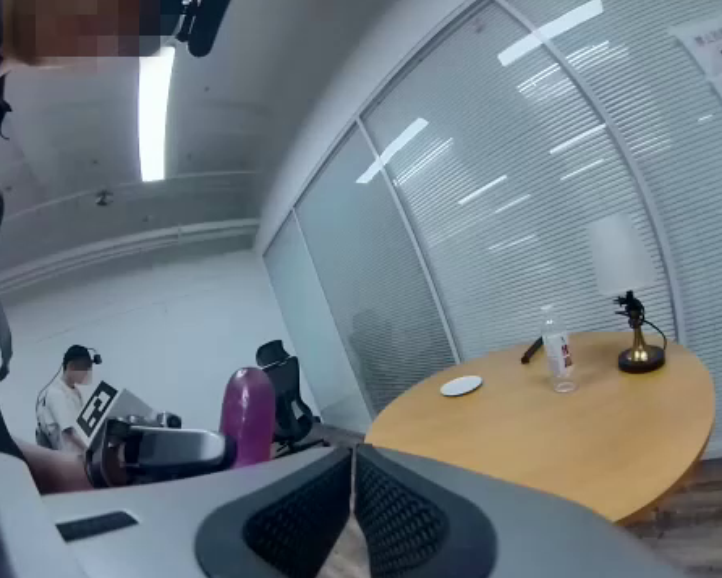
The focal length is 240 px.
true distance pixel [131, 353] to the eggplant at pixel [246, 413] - 3.33 m
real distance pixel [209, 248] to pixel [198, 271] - 0.37 m
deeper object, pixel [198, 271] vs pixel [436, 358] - Pixel [198, 271]
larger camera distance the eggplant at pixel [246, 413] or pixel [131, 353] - Pixel [131, 353]
